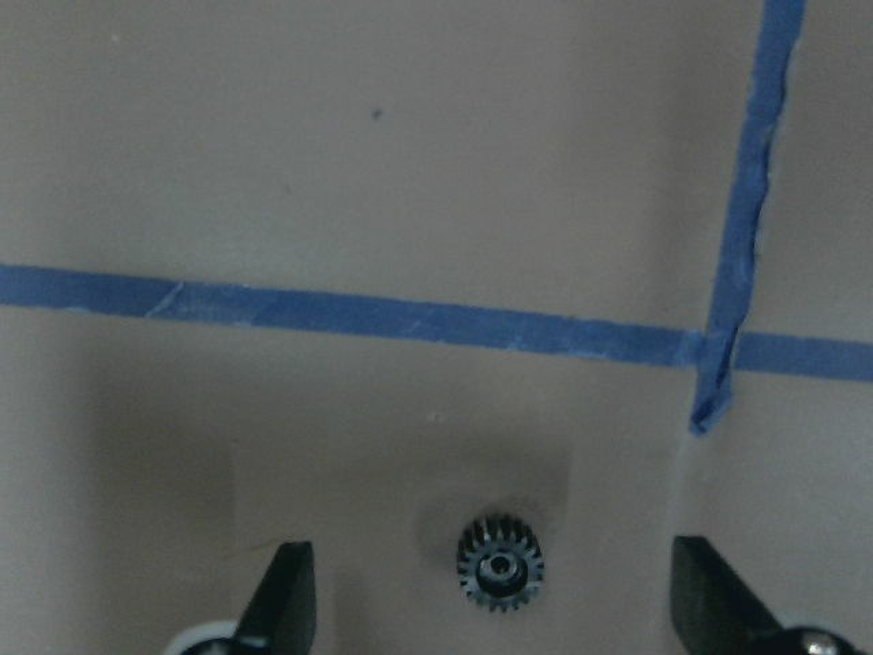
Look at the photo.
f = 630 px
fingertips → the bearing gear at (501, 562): 4 mm
